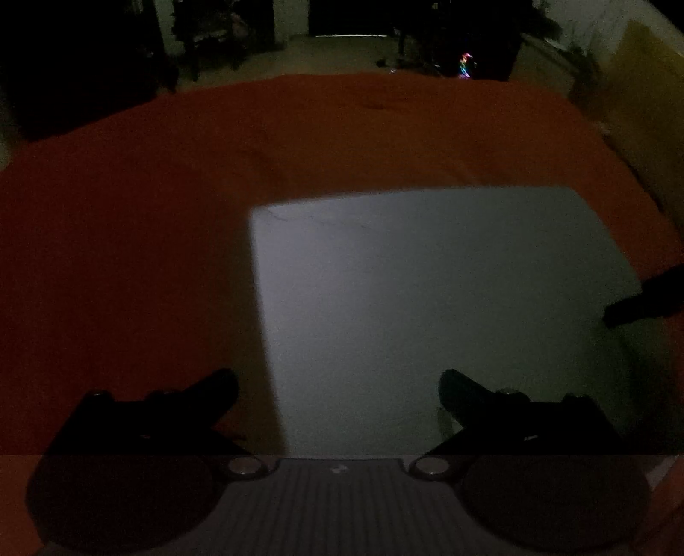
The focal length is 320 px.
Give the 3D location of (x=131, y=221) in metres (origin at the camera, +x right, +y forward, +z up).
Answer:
(-0.283, 0.353, 0.105)

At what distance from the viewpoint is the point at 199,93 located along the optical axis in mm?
518

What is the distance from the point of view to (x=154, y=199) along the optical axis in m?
0.371

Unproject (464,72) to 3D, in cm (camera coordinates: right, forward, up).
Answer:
(54.6, 110.2, 102.1)

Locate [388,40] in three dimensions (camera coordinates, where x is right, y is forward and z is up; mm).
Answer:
(382, 2025, 2173)

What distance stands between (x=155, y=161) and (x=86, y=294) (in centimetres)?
23.8

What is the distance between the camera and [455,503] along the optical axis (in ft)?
0.153

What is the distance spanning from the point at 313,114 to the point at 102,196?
0.371m

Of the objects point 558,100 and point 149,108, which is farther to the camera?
point 558,100

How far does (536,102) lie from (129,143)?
932 mm

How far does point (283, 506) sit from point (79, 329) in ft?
1.236

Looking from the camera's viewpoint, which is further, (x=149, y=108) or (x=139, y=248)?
(x=149, y=108)

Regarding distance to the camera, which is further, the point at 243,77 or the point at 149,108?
the point at 243,77

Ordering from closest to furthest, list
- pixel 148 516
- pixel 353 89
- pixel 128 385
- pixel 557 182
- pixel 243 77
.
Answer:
pixel 148 516 < pixel 128 385 < pixel 557 182 < pixel 353 89 < pixel 243 77

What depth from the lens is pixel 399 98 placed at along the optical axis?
1.718 ft

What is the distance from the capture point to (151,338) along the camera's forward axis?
0.919 ft

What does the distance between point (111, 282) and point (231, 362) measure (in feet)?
0.642

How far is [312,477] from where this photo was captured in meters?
0.056

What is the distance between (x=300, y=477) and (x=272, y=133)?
497mm

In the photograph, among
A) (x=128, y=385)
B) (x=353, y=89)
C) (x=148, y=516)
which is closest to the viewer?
(x=148, y=516)

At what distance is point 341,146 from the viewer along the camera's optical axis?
427 millimetres

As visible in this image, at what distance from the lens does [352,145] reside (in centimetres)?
42.9

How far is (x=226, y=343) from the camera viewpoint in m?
0.283
